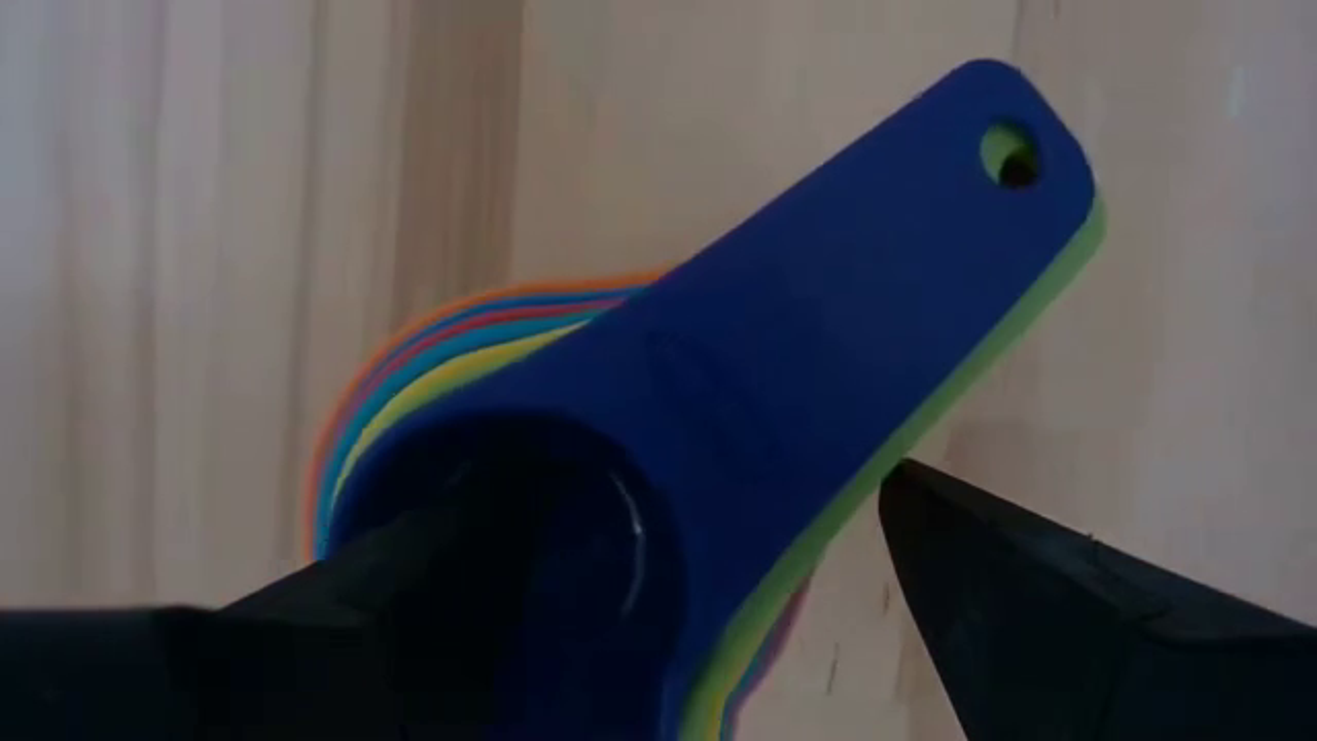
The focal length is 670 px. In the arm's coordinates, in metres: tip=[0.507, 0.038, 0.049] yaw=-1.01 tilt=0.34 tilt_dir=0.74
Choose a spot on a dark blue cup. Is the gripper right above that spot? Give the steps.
Dark blue cup: pixel (824, 371)
Going straight down, the gripper lands at: (724, 492)
Gap right in the picture ≈ 0.013 m
Gap up in the picture ≈ 0.020 m
Picture right, in the arm's axes = (cos(yaw), sin(yaw)) = (cos(-1.01), sin(-1.01)) = (0.532, -0.847)
Picture up, in the arm's axes = (-sin(yaw), cos(yaw)) = (0.847, 0.532)
Move = gap right · picture right + gap up · picture up = 0.013 · (0.532, -0.847) + 0.020 · (0.847, 0.532) = (0.024, 0.000) m
Goal = tip + move = (0.507, 0.038) + (0.024, 0.000) = (0.531, 0.038) m
Distance to move = √(0.024² + 0.000²) = 0.024 m
Lined up (within 0.02 m)? 0.024 ≥ 0.02, so no
